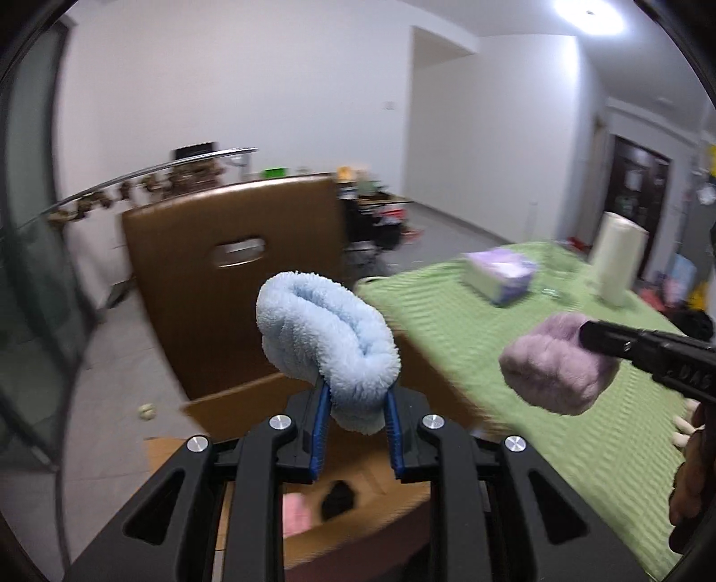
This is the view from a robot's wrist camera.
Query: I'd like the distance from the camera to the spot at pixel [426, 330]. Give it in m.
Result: From the viewpoint of this photo, the spot at pixel [426, 330] is 0.382 meters away.
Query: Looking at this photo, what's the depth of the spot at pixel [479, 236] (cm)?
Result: From the lens, the spot at pixel [479, 236] is about 309.7 centimeters away.
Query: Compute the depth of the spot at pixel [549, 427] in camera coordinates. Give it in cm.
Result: The spot at pixel [549, 427] is at a depth of 23.7 centimeters.
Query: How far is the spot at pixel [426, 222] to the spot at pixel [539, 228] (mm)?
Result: Measured point to point, the spot at pixel [426, 222] and the spot at pixel [539, 228] are 1426 millimeters apart.
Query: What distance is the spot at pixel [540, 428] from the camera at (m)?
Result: The spot at pixel [540, 428] lies at roughly 0.238 meters from the camera.
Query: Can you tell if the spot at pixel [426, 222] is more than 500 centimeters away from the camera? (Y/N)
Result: N.
